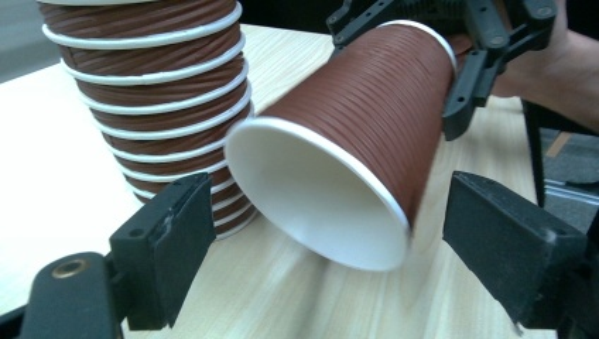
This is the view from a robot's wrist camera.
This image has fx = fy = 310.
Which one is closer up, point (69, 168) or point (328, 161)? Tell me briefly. Point (328, 161) is the nearer one.
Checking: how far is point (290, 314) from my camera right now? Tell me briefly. 16.4 centimetres, roughly.
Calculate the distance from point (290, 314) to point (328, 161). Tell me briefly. It's about 10.2 centimetres.
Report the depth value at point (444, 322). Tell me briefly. Point (444, 322) sits about 15.9 centimetres away.
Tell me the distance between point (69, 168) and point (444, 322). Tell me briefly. Somewhere around 30.3 centimetres.
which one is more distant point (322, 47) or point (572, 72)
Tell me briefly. Point (322, 47), I'd say.
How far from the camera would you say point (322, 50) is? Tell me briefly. Somewhere near 47.6 centimetres.
